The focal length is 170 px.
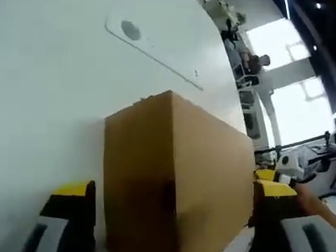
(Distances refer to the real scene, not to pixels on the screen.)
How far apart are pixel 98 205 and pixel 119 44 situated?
21.8cm

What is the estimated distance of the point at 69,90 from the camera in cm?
15.4

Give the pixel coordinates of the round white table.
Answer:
[26,75]

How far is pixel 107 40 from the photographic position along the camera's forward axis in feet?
0.682

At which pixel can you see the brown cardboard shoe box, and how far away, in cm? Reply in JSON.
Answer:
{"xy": [174, 187], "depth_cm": 10.6}

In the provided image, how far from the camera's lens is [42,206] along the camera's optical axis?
0.349 feet

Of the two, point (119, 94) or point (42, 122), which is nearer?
point (42, 122)

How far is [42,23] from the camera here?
0.128 meters

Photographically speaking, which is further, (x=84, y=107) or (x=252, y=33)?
(x=252, y=33)

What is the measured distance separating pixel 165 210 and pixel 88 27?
22.8cm

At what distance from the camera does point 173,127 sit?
0.116 metres

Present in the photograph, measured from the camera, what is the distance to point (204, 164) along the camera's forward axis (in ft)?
0.464

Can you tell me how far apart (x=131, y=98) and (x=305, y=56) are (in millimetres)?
6004

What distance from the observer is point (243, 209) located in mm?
213

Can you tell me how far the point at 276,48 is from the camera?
4.267 metres

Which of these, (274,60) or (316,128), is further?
(274,60)

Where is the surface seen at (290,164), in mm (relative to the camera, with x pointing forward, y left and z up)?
(335, -300, -101)

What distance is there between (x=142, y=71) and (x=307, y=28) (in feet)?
18.605

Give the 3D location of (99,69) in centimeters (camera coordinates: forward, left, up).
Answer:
(19.1, 8.6, 6.9)
